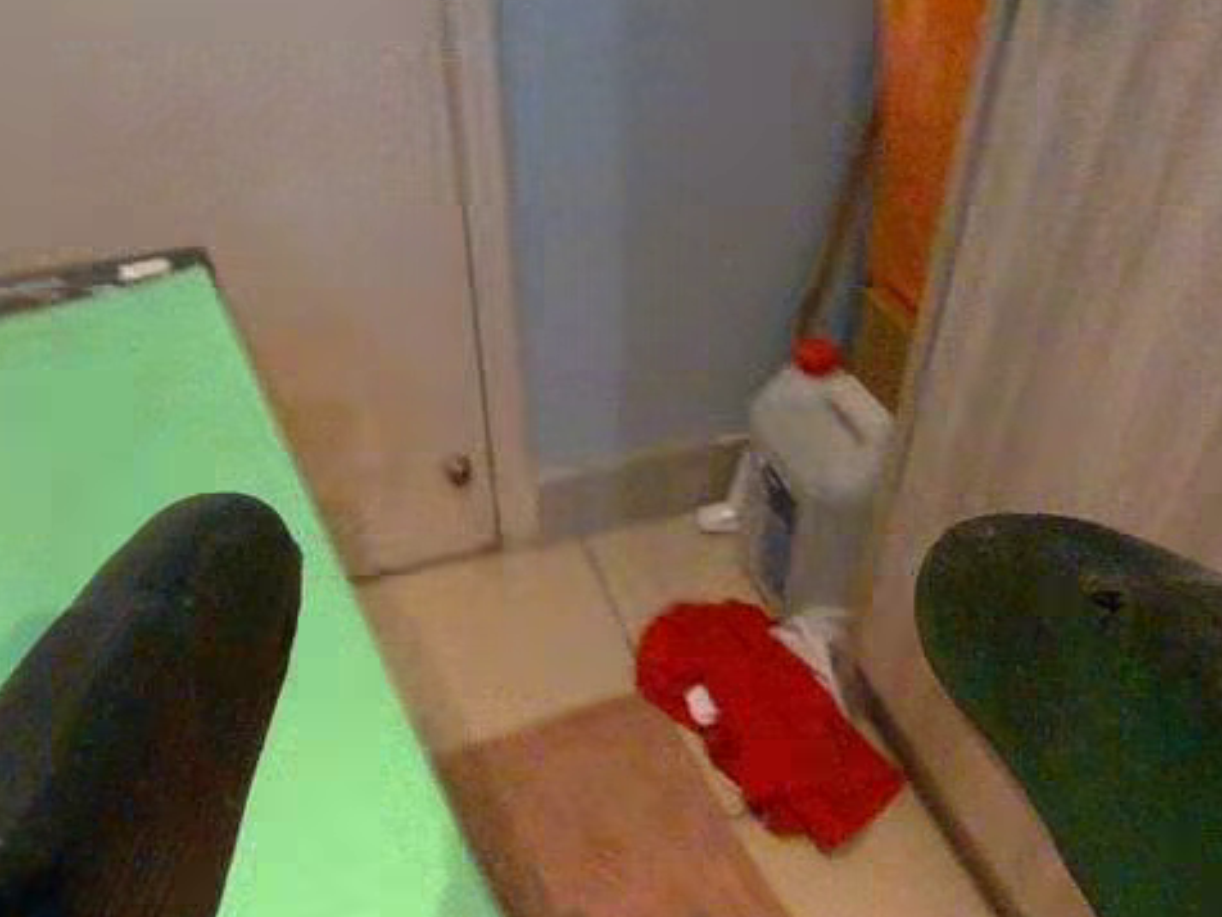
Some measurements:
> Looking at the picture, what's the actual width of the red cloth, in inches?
To fit around the red cloth, the fingers should spread 4.7in.
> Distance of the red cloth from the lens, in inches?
The red cloth has a depth from the camera of 35.3in.
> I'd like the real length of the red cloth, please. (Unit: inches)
A ruler laid along the red cloth would read about 10.4in.
